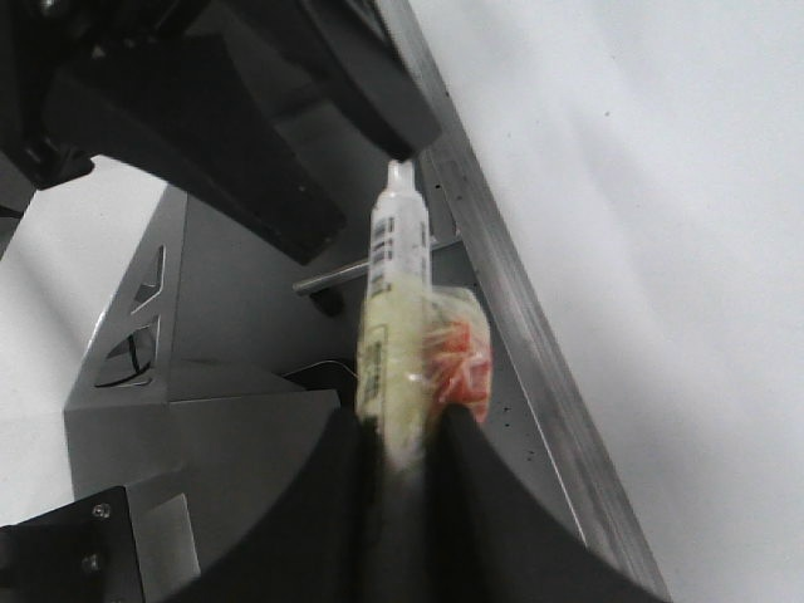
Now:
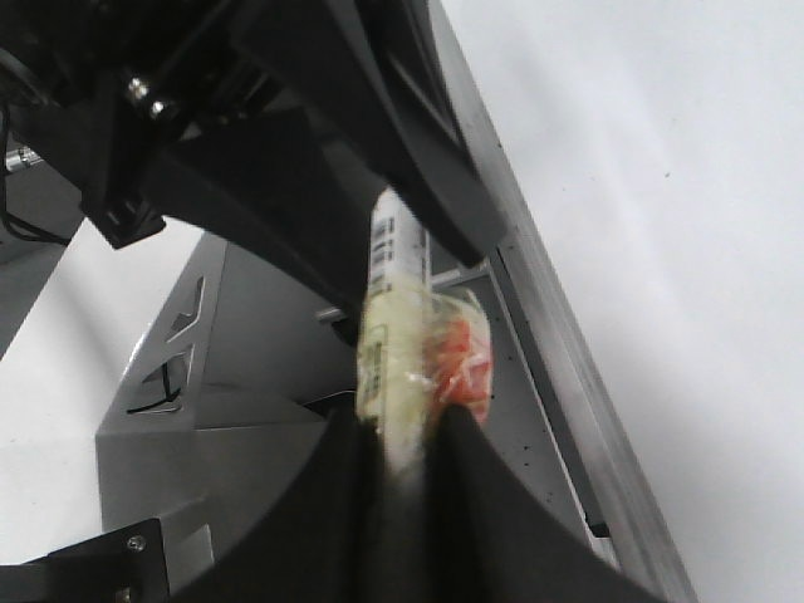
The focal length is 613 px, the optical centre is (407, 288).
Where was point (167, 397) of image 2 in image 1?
[136, 371]
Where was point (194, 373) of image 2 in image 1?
[162, 345]
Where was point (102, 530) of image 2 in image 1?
[70, 500]
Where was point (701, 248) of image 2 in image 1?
[642, 192]
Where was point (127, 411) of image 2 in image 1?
[95, 385]
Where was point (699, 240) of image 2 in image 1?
[640, 184]
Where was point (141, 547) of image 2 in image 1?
[106, 514]
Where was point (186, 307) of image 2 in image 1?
[148, 277]
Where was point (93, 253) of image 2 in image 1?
[50, 225]
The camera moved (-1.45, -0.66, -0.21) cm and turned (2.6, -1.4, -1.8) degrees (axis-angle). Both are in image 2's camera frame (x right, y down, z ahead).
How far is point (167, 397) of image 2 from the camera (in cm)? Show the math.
In image 1: (136, 371)
Lens distortion: small
Corrected for the turn = (136, 371) rotated by (-2.6, 1.4, 1.8) degrees = (149, 390)
Shift in x = 149 - 167 = -18 px
Pixels from centre = 149 - 407 = -258 px
Depth = (focal length * move right - pixels from centre * move ahead) / shift = (613 * (-1.45) - (-258) * (-0.21)) / (-18) = (-888.85 - 54.18) / (-18) = -943.03 / (-18) = 52.4 cm
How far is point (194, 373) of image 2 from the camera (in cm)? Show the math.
In image 1: (162, 345)
Lens distortion: small
Corrected for the turn = (162, 345) rotated by (-2.6, 1.4, 1.8) degrees = (176, 365)
Shift in x = 176 - 194 = -18 px
Pixels from centre = 176 - 407 = -231 px
Depth = (focal length * move right - pixels from centre * move ahead) / shift = (613 * (-1.45) - (-231) * (-0.21)) / (-18) = (-888.85 - 48.51) / (-18) = -937.36 / (-18) = 52.1 cm
